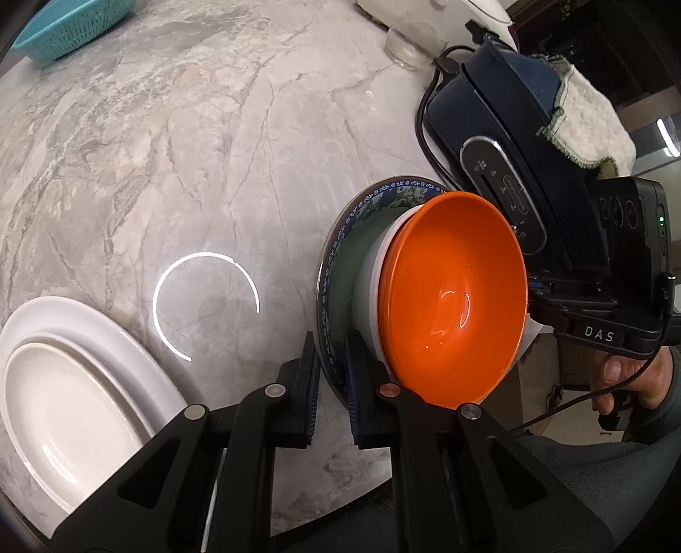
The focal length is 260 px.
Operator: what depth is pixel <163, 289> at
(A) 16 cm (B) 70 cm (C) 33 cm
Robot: (A) 16 cm
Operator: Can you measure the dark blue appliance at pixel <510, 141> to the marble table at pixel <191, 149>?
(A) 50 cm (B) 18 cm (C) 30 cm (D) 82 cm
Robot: (C) 30 cm
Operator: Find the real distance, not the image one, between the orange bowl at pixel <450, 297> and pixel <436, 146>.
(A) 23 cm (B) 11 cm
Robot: (A) 23 cm
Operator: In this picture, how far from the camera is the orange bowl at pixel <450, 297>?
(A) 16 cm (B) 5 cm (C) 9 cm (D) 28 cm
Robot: (A) 16 cm
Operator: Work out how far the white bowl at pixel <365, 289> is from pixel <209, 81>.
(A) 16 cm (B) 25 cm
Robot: (B) 25 cm
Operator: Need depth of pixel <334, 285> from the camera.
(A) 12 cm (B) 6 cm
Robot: (A) 12 cm
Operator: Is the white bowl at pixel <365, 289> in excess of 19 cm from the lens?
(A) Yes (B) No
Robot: (B) No
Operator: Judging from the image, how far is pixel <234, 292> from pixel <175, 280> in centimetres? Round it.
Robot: 4 cm.
